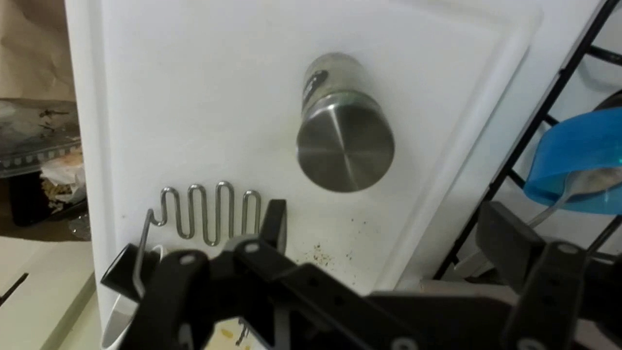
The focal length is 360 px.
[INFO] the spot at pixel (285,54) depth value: 234 millimetres
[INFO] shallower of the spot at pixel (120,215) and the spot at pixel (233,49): the spot at pixel (233,49)
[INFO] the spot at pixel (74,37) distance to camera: 228 millimetres
